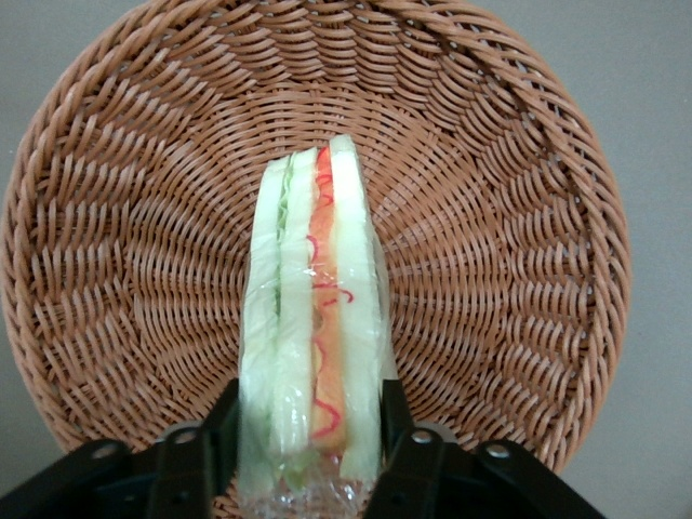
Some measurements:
- From where this photo was taken, how far away is the spot at [641, 38]? Measure in m.
= 0.218
- What's the depth to the spot at [586, 129]? Measure in m.
= 0.171
- Give me the range from the camera to the sandwich at pixel [315, 291]. Measure in m.
= 0.153
